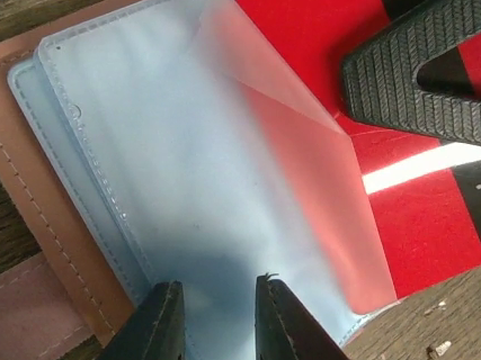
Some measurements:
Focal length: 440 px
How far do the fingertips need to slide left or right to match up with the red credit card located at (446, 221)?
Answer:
Right 5.4 cm.
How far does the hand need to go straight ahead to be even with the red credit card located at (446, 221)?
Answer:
1.5 cm.
